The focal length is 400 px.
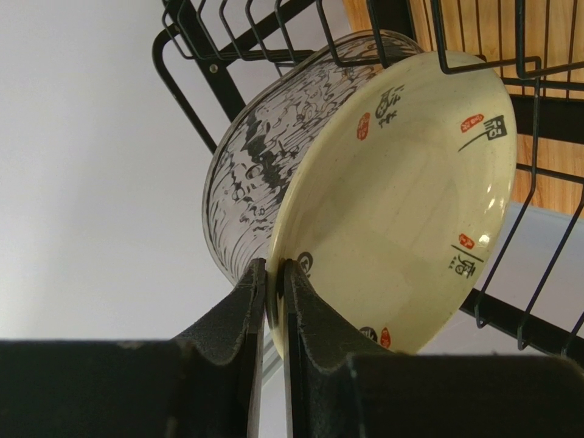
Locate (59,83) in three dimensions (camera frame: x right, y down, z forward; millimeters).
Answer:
(-190, -111, 315)

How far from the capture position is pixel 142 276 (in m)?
0.408

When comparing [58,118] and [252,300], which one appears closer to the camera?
[252,300]

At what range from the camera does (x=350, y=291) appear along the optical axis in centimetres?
19.3

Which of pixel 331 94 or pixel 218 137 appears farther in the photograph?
pixel 218 137

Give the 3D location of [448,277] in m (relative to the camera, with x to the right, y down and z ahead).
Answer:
(0.084, 0.032, 0.215)

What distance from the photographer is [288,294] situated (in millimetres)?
108

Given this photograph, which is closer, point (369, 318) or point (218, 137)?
point (369, 318)

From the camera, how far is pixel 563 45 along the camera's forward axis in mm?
335

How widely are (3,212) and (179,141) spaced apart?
164 mm

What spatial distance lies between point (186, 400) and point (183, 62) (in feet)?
1.275

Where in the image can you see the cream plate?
[404, 201]

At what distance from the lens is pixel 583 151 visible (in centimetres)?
39.1

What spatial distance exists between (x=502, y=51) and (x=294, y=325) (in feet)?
1.267

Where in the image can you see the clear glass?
[267, 156]

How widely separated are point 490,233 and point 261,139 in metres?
0.137

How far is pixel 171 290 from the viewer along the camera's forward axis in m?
0.434

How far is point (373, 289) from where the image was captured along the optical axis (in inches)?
7.93

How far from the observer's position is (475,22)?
0.367m
